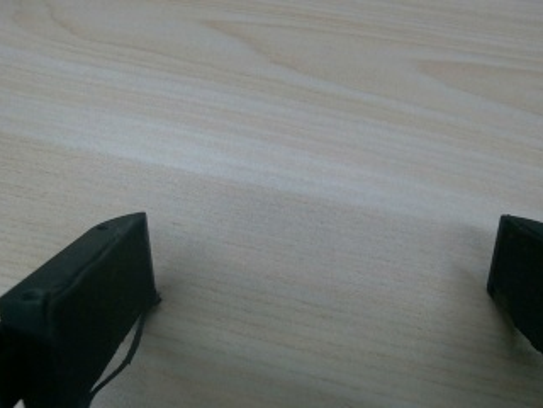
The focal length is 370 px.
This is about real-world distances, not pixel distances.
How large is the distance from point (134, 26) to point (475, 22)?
0.139 meters

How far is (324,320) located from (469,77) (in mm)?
104

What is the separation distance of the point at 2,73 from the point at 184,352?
12.5 cm

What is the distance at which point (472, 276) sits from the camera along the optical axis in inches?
3.86

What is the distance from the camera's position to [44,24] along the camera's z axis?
0.153 metres

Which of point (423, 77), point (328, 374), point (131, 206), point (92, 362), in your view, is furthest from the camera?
point (423, 77)

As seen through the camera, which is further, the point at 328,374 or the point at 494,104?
the point at 494,104

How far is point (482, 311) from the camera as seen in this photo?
0.093 m

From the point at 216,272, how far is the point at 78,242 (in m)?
0.039

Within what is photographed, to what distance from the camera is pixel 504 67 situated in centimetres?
13.4

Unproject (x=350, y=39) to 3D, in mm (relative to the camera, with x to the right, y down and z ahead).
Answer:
(31, -65, 144)

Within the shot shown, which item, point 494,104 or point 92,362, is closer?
point 92,362

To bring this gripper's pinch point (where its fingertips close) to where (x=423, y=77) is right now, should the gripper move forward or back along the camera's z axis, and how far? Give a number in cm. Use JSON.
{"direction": "forward", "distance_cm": 2.1}

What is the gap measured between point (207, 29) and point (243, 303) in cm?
11.0

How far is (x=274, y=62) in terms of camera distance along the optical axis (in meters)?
0.139

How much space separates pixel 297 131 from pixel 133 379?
8.5 centimetres

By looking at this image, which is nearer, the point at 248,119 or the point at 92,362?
the point at 92,362

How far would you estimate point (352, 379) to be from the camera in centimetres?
8.8

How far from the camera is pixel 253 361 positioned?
0.091 metres

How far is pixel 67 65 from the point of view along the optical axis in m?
0.142

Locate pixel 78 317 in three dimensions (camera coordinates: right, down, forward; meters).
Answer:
(-0.031, 0.018, 0.061)

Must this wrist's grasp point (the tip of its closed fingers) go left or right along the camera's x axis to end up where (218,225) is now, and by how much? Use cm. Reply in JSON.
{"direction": "left", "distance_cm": 2.9}

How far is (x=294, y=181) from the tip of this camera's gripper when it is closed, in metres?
0.015

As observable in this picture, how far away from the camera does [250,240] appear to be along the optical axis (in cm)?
10.6

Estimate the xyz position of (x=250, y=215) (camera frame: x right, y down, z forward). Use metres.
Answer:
(-0.006, 0.003, 0.109)

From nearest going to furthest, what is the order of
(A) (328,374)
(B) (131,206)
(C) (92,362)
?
(C) (92,362) → (A) (328,374) → (B) (131,206)

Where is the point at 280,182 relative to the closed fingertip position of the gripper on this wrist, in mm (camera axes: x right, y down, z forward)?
(-11, -13, 2)
